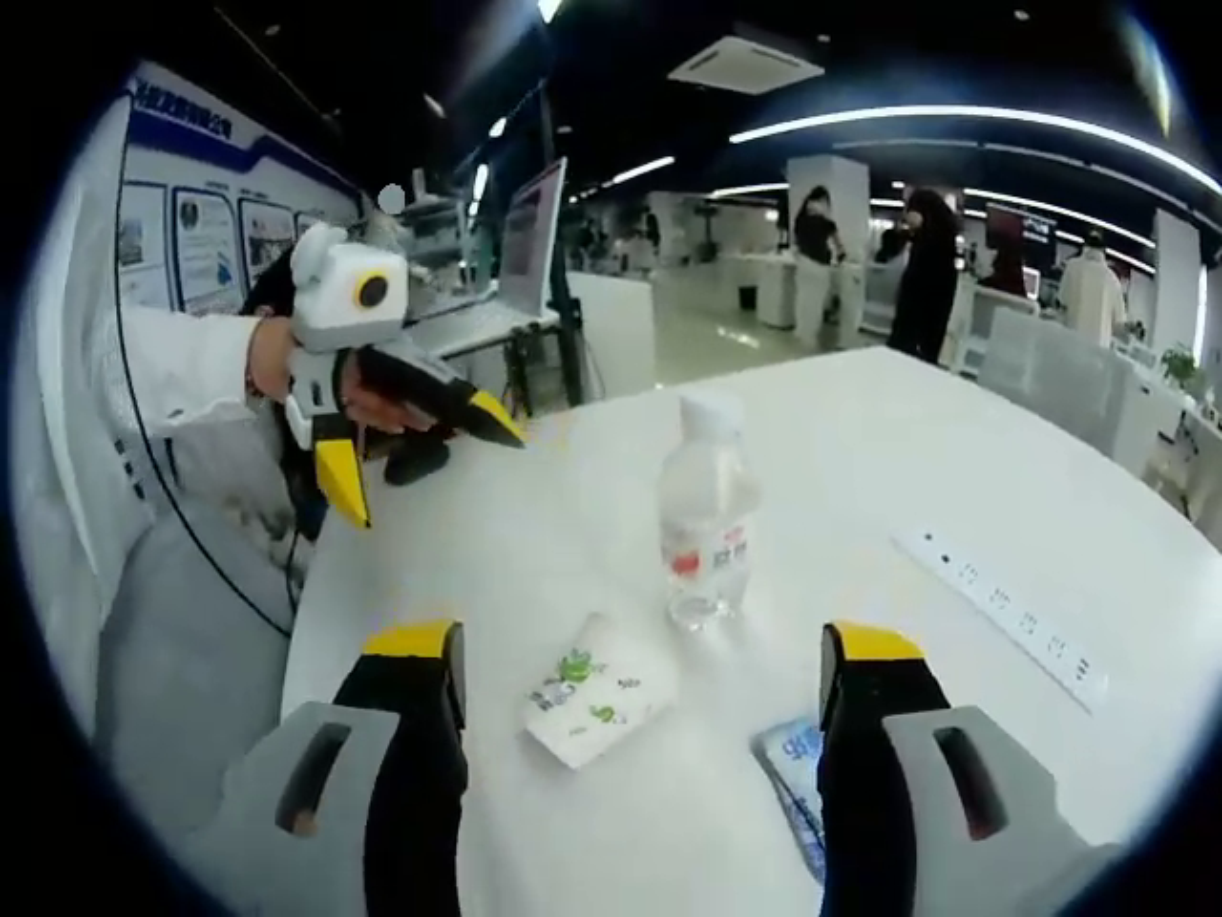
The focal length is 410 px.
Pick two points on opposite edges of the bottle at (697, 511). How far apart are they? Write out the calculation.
True span ≈ 5.2 cm
Opposite edges: (661, 511), (753, 511)
Span in pixels = 753 - 661 = 92 px
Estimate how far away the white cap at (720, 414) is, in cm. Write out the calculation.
True span ≈ 3.2 cm
Opposite edges: (680, 414), (743, 414)
Span in pixels = 743 - 680 = 63 px
Depth = focal length × true span / span in pixels = 410 × 3.2 / 63 = 20.8 cm
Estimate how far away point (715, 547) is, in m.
0.217
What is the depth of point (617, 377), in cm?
206.1
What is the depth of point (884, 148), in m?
3.176
